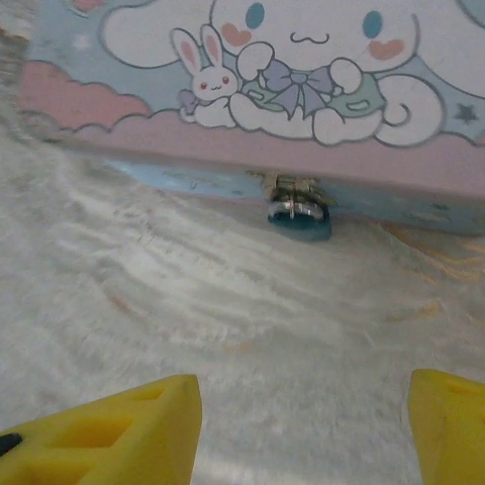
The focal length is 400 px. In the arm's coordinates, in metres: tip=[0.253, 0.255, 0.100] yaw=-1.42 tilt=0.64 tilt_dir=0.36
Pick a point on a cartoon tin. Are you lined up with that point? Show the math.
Cartoon tin: pixel (309, 101)
Spot straight below the gripper: (333, 353)
Offset right in the picture ≈ 0.002 m
Offset up in the picture ≈ 0.077 m
Picture right, in the arm's axes = (cos(yaw), sin(yaw)) = (cos(-1.42), sin(-1.42)) = (0.150, -0.989)
Picture up, in the arm's axes = (-sin(yaw), cos(yaw)) = (0.989, 0.150)
Move = offset right × picture right + offset up × picture up = 0.002 × (0.150, -0.989) + 0.077 × (0.989, 0.150) = (0.076, 0.010) m
Target = tip + move = (0.253, 0.255) + (0.076, 0.010) = (0.329, 0.265) m
Distance to move = √(0.076² + 0.010²) = 0.077 m
Lined up (within 0.02 m)? 0.077 ≥ 0.02, so no
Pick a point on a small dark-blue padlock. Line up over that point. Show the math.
Small dark-blue padlock: pixel (299, 220)
Spot straight below the gripper: (333, 353)
Offset right in the picture ≈ -0.008 m
Offset up in the picture ≈ 0.053 m
Picture right, in the arm's axes = (cos(yaw), sin(yaw)) = (cos(-1.42), sin(-1.42)) = (0.150, -0.989)
Picture up, in the arm's axes = (-sin(yaw), cos(yaw)) = (0.989, 0.150)
Move = offset right × picture right + offset up × picture up = -0.008 × (0.150, -0.989) + 0.053 × (0.989, 0.150) = (0.051, 0.016) m
Target = tip + move = (0.253, 0.255) + (0.051, 0.016) = (0.304, 0.271) m
Distance to move = √(0.051² + 0.016²) = 0.053 m
Already lined up (within 0.02 m)? 0.053 ≥ 0.02, so no
